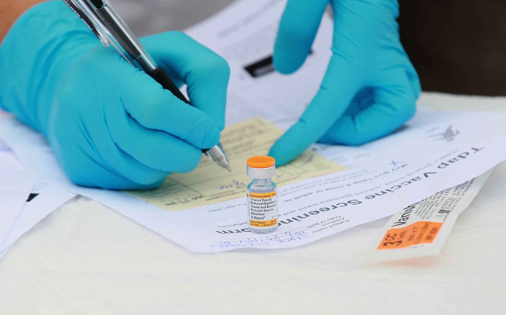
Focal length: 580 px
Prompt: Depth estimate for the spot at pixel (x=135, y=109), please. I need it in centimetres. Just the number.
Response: 30

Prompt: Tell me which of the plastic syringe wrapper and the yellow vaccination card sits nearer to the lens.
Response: plastic syringe wrapper

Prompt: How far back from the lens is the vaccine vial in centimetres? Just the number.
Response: 28

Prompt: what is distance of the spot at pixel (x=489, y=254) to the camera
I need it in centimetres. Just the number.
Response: 26

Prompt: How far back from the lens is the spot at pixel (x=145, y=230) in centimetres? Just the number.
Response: 29

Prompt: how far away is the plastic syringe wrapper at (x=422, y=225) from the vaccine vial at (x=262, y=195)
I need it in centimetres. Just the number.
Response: 8

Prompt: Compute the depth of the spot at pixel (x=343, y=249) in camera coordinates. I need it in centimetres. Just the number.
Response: 27

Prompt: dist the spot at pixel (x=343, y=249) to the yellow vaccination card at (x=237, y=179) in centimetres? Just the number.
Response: 10

